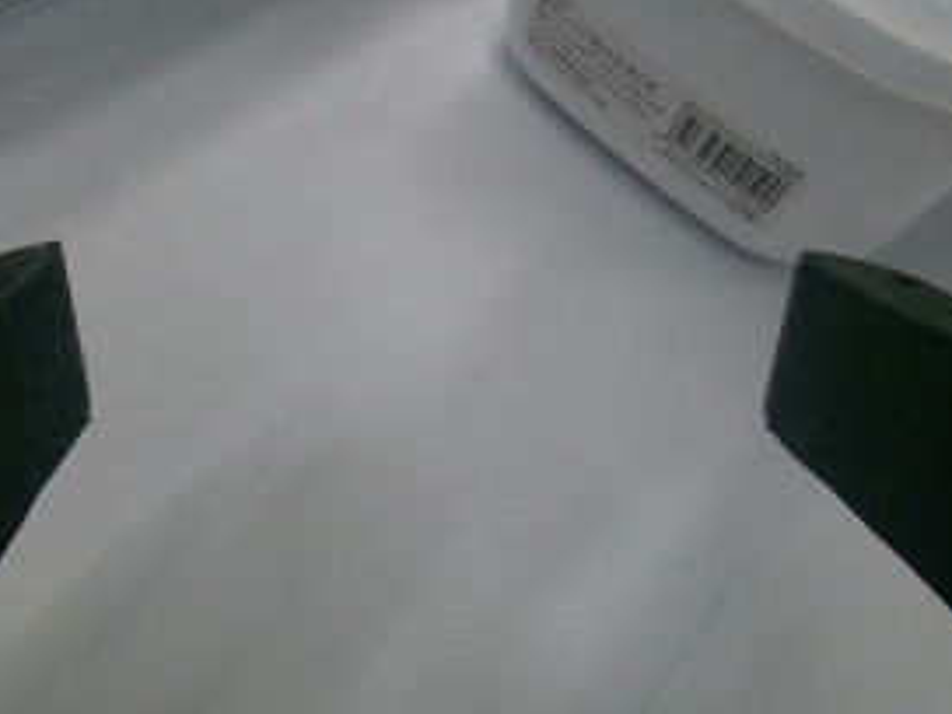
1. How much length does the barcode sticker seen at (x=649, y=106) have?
69 mm.
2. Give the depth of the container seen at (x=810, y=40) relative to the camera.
127 mm.
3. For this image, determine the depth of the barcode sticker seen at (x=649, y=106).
165 mm.
